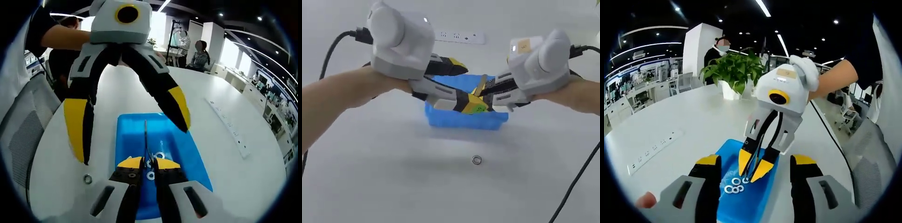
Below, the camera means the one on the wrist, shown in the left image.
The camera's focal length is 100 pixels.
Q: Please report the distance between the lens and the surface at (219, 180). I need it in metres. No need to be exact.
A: Approximately 0.13 metres
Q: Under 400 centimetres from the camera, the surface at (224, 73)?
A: Yes
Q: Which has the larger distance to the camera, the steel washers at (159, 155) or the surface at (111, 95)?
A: The surface at (111, 95)
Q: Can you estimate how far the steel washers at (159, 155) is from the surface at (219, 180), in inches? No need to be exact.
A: Approximately 6 inches
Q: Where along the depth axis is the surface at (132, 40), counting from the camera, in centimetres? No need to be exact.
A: Approximately 10 centimetres
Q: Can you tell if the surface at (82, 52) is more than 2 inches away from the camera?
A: Yes
